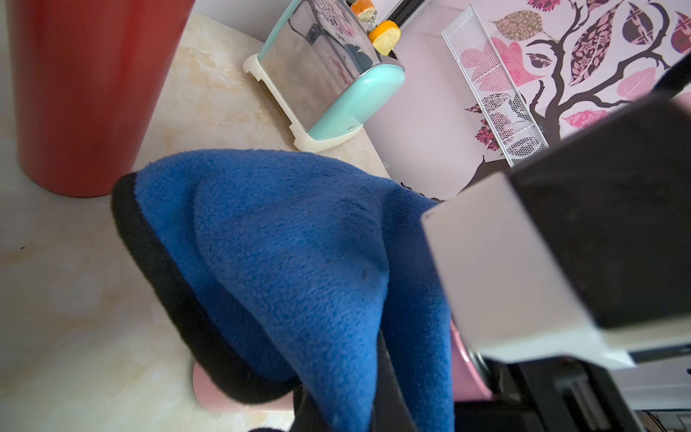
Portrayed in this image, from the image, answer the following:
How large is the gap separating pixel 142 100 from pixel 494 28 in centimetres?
72.2

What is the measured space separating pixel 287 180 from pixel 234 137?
29.5cm

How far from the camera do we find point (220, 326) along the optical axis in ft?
0.29

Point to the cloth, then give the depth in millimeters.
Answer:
(299, 243), 77 millimeters

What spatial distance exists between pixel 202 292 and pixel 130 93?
136 mm

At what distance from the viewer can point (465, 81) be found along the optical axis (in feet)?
2.01

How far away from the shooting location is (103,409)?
0.16m

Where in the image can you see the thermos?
(209, 388)

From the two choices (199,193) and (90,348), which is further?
(90,348)

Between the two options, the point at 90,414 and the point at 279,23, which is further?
the point at 279,23

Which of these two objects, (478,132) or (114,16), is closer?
(114,16)

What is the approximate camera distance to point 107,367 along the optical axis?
17.1cm

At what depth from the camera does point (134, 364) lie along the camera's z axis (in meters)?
0.18

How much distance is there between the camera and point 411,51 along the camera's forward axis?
2.207 feet

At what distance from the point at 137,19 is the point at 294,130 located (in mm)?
292

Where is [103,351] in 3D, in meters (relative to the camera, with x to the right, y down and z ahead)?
(-0.175, 0.096, 0.173)

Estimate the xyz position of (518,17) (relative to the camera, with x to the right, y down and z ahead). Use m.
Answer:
(0.390, -0.408, 0.552)

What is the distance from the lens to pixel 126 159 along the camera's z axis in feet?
0.64

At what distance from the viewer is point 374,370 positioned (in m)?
0.06
